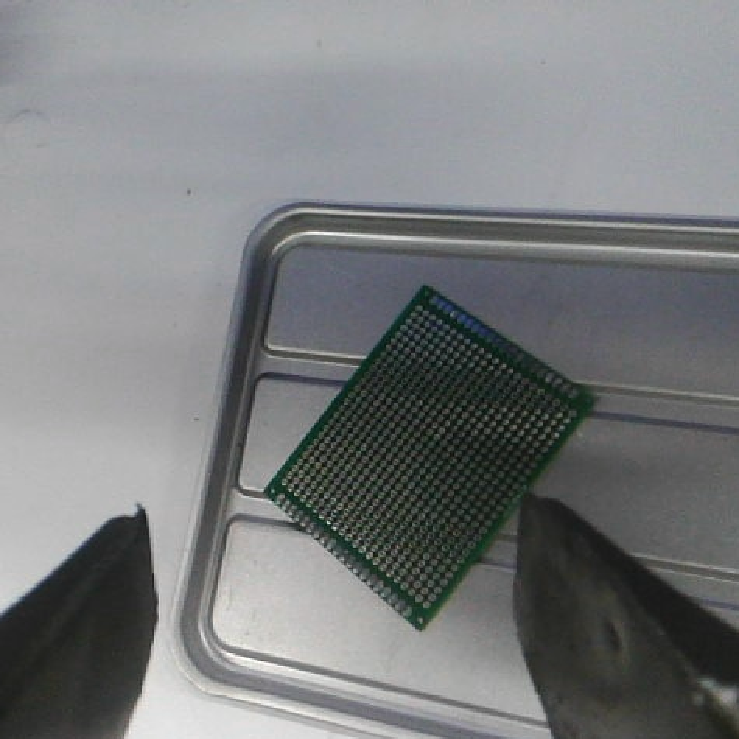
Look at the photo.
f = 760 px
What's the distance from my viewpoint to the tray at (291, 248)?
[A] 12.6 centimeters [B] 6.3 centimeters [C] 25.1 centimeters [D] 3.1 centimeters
C
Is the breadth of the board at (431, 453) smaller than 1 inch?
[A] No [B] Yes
A
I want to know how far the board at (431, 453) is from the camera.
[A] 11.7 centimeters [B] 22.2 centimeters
B
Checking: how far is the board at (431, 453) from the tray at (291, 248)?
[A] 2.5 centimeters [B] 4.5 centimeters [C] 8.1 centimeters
C
